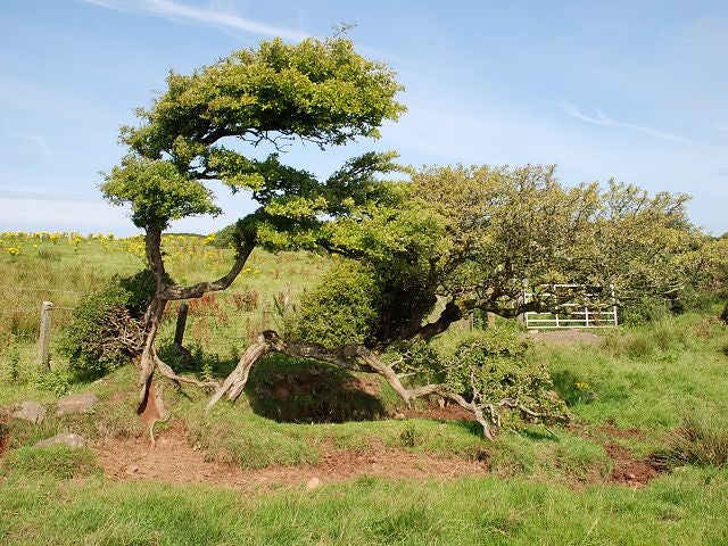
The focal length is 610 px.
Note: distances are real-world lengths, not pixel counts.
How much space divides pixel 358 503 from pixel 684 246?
984cm

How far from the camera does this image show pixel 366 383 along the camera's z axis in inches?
573

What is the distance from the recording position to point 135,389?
37.7ft

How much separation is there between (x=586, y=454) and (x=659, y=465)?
140 cm

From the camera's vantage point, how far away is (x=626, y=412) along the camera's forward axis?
13875 mm

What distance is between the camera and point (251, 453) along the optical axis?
9.43 metres

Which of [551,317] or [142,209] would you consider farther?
[551,317]

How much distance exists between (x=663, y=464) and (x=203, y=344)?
36.0 ft

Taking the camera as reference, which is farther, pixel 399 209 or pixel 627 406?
pixel 627 406

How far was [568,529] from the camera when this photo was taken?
259 inches

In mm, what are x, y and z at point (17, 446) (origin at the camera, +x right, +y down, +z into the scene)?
(-5330, 2670, 9453)

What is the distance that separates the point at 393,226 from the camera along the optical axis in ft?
34.6

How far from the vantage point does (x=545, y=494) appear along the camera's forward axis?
25.5ft

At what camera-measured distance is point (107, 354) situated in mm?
12047

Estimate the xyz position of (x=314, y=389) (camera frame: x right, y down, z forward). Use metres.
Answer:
(-1.11, 2.62, 13.83)

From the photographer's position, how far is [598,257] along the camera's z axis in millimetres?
12883

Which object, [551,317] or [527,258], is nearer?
[527,258]

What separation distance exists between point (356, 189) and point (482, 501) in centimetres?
613

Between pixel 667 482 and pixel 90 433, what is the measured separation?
29.5ft

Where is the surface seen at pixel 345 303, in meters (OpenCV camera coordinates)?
(-0.38, 0.62, 12.59)

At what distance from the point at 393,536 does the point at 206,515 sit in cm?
194

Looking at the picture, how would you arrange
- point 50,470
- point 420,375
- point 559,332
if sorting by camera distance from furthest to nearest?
point 559,332, point 420,375, point 50,470

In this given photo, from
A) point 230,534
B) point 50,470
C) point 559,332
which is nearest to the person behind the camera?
point 230,534
